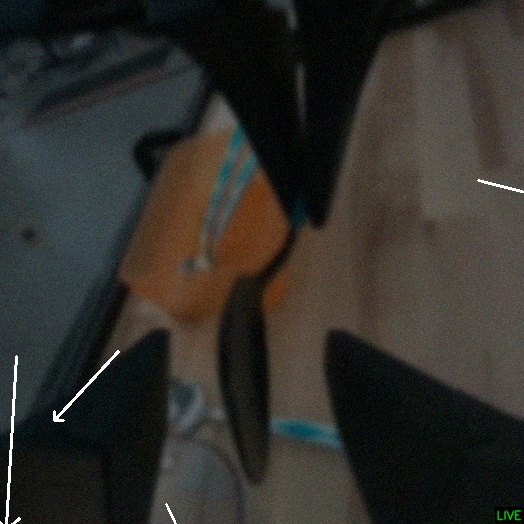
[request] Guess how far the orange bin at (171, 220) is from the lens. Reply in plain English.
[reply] The depth at the orange bin at (171, 220) is 46 cm.
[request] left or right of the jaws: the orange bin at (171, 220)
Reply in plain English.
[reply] For alignment with the orange bin at (171, 220), the direction of travel is left.
